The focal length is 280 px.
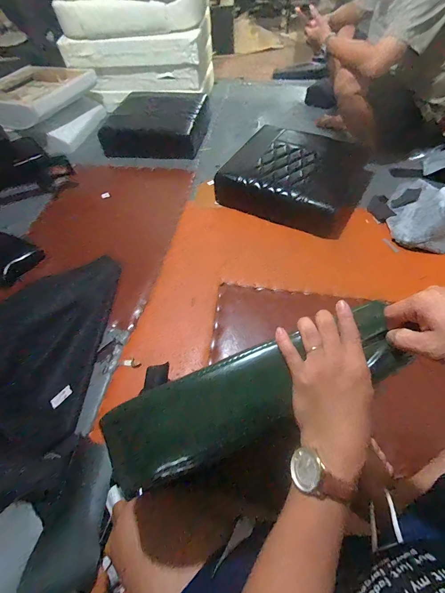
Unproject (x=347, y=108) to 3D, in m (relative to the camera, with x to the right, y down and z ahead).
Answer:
(0.518, -0.781, 1.155)

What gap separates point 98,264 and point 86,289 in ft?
0.45

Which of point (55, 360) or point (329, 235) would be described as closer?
point (55, 360)

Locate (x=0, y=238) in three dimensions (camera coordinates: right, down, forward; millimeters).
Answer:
(-917, -240, 1152)

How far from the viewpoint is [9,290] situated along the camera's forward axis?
1160 millimetres

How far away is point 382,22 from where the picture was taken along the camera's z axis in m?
1.15

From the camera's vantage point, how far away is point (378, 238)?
41.34 inches

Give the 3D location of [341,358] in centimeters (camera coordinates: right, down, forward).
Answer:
(13.4, 7.0, 31.5)

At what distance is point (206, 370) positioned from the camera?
2.263ft

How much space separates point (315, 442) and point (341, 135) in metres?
1.60

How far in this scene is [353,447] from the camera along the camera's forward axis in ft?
0.91

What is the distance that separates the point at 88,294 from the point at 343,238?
3.165ft

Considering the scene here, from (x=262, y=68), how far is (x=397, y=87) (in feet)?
5.18

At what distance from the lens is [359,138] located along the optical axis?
124.7cm

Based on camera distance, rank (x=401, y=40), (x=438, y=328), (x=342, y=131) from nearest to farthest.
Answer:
1. (x=438, y=328)
2. (x=401, y=40)
3. (x=342, y=131)

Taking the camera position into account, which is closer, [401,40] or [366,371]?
[366,371]

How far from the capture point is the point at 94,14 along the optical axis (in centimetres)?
147.9

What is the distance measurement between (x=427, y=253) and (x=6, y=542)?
1.34 metres

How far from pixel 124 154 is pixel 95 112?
0.52 m

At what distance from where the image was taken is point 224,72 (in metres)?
2.27

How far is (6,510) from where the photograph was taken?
0.55 metres

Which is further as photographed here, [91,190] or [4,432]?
[91,190]

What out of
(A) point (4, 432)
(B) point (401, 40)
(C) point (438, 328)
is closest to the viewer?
(C) point (438, 328)
